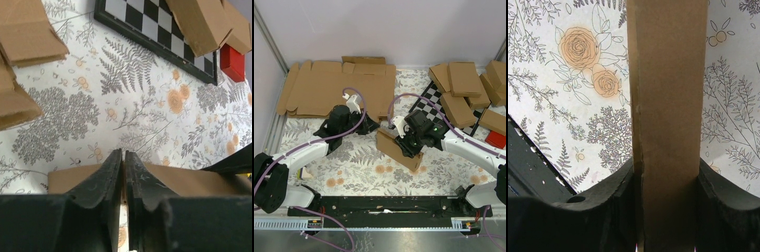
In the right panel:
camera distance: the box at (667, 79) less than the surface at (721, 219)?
No.
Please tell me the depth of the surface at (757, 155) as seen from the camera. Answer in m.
0.219 m.
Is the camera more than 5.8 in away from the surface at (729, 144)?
Yes.
